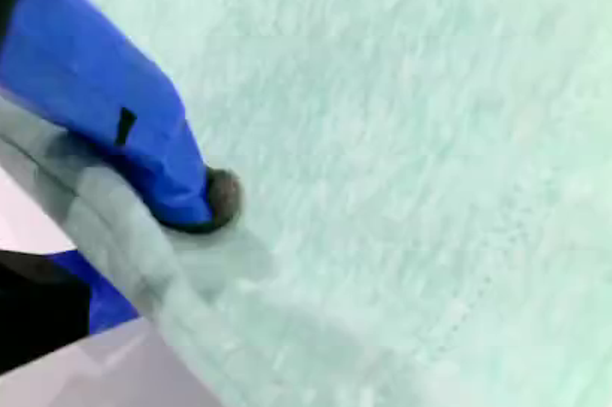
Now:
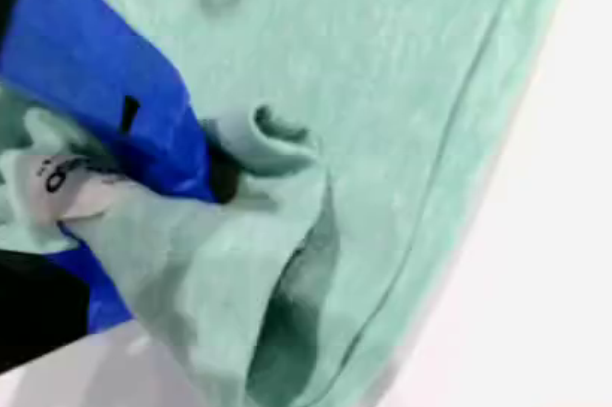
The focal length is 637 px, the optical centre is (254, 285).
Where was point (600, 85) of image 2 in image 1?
out of view
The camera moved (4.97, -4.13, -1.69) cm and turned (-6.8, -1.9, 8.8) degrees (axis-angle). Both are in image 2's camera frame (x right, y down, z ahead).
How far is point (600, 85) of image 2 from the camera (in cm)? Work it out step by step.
In image 1: out of view, so can't triangulate
Depth: about 12.7 cm
